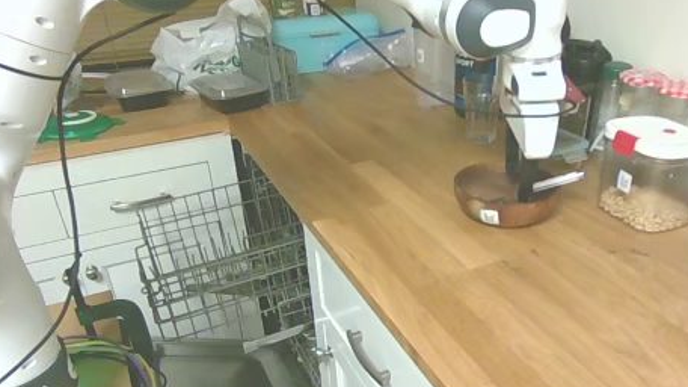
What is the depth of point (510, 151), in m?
0.954
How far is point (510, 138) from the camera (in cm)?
94.1
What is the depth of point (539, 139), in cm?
79.2
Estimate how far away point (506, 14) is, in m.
0.719
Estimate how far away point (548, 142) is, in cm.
79.6
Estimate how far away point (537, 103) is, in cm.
78.4
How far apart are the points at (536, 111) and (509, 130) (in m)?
0.160
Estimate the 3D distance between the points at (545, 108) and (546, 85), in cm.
2.9
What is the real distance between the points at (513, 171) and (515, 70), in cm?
21.6
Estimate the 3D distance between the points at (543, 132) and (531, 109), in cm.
3.5
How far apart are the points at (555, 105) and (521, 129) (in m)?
0.062
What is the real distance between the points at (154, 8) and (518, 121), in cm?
50.1
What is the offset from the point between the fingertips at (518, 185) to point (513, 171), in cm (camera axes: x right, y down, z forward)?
-0.2, -2.5, 3.1
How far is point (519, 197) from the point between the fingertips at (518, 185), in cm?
4.9
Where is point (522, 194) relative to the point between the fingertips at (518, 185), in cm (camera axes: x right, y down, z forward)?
-0.1, 1.8, -4.7
